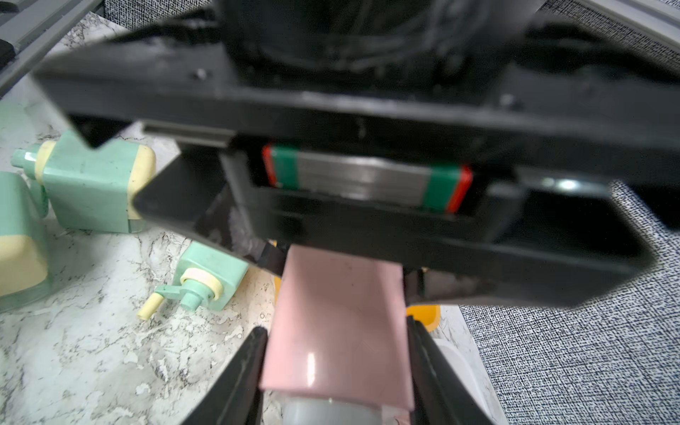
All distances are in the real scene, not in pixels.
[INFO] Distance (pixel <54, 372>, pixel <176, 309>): 8 cm
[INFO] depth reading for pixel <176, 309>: 24 cm
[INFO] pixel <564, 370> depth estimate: 40 cm
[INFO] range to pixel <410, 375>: 8 cm
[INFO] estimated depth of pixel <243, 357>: 8 cm
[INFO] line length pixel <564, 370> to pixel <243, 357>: 58 cm
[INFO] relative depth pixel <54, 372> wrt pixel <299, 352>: 11 cm
